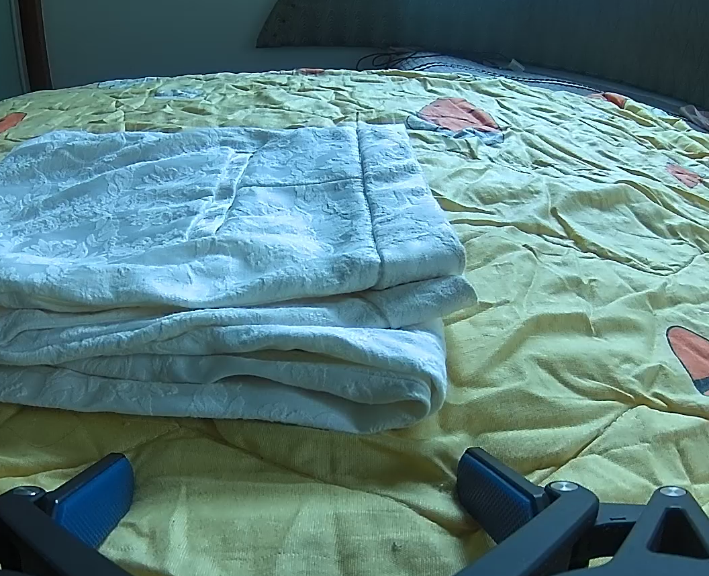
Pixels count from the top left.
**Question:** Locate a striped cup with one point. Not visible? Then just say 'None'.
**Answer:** None

